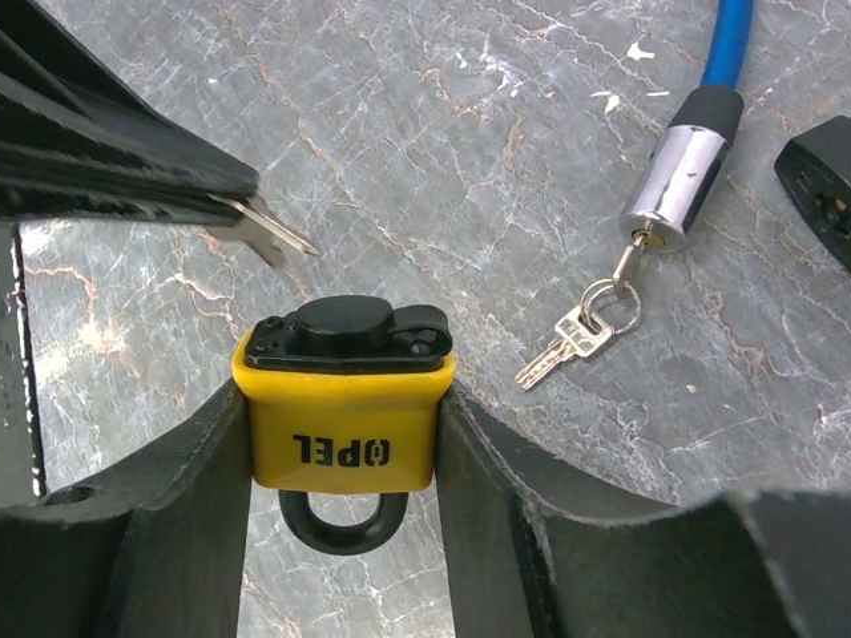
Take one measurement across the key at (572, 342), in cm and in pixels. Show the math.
Actual span ≈ 3.9 cm
Opposite edges: (525, 389), (600, 315)
Span in the image = √((600 − 525)² + (389 − 315)²) = 105 px
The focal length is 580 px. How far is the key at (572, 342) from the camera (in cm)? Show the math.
Depth = focal length × actual span / span in the image = 580 × 3.9 / 105 = 21.5 cm
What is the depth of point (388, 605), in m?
0.221
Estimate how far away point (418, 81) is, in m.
0.281
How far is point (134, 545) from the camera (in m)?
0.061
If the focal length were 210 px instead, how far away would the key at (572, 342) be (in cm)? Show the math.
Depth = focal length × actual span / span in the image = 210 × 3.9 / 105 = 7.8 cm
